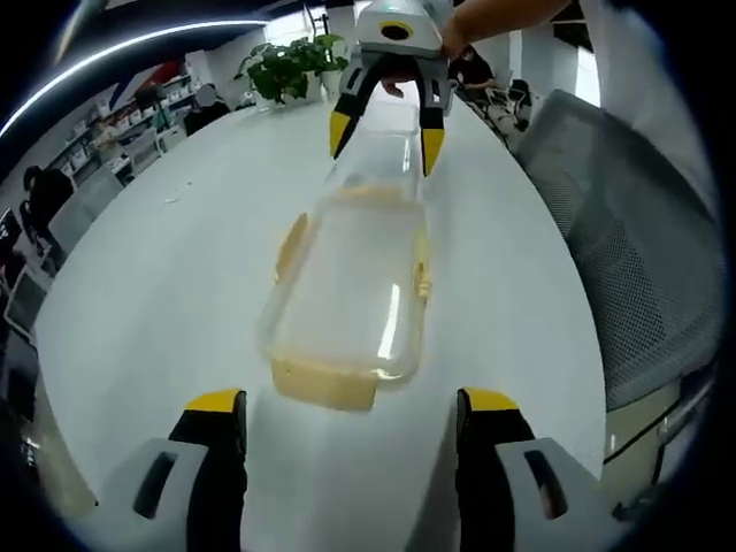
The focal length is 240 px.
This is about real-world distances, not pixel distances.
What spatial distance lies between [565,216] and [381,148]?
0.31 meters

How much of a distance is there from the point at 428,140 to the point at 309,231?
142 mm

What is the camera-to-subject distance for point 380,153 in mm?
331

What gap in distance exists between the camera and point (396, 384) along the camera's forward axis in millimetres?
134

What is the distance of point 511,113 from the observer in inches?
95.52

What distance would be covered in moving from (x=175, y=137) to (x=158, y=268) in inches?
119.10

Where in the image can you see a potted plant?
(288, 63)

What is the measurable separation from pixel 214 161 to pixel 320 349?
1.635ft

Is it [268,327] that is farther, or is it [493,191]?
[493,191]

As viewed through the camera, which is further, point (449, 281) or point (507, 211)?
point (507, 211)

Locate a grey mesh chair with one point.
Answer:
(621, 265)

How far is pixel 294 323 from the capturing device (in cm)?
16.4

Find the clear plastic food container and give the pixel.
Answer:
[351, 293]

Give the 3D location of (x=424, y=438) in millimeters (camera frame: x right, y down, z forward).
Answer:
(35, 90, 112)

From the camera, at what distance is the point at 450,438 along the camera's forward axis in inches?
4.33

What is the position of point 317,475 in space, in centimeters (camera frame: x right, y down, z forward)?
(-2.5, 11.0, 10.2)

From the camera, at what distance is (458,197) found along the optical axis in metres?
0.25

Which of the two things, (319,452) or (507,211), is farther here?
(507,211)

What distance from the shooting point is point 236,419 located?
7.5cm

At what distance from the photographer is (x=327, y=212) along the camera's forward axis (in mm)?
241
